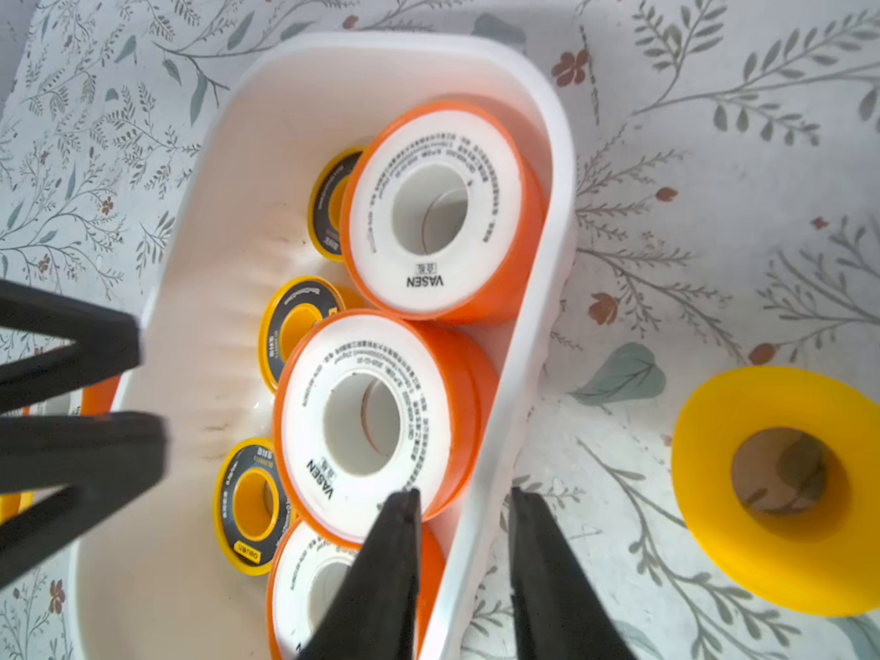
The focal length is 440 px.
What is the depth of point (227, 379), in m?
0.211
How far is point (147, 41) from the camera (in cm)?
36.4
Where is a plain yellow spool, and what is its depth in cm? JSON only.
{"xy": [722, 463], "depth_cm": 12.4}
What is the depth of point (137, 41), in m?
0.371
